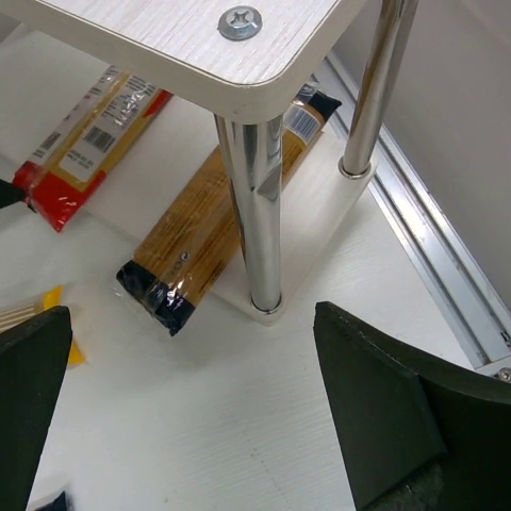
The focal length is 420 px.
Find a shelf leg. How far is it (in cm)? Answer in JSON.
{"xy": [397, 15], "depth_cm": 24.0}
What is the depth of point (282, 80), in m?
0.107
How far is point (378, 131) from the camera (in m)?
0.344
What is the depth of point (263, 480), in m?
0.376
